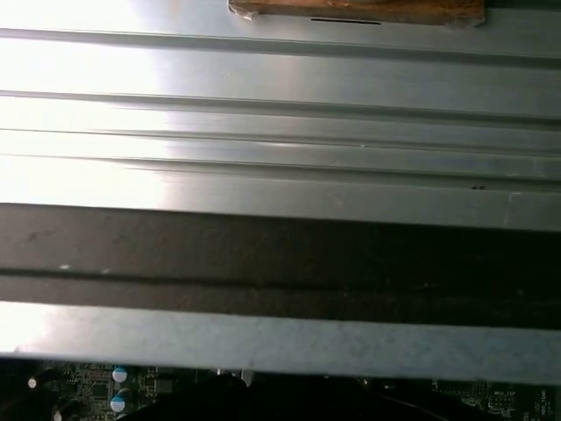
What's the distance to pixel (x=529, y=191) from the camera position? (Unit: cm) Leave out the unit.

21.8

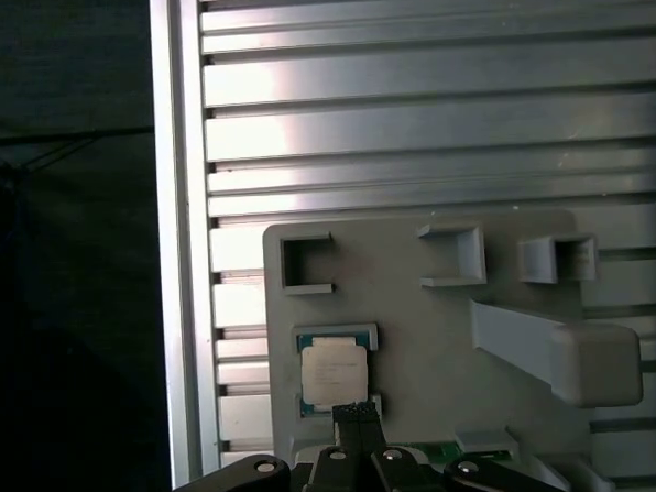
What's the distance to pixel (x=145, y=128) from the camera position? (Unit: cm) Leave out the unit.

118.5

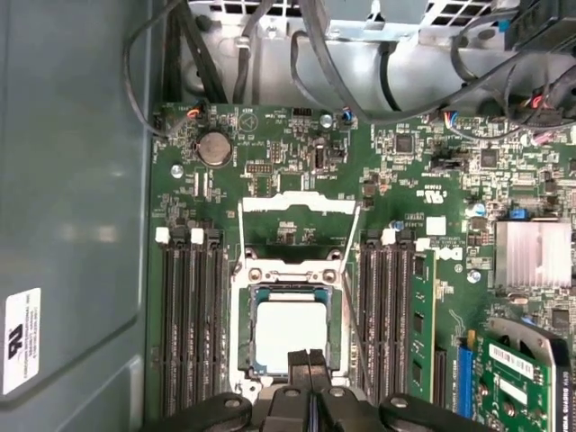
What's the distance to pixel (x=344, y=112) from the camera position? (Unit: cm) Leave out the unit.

20.7

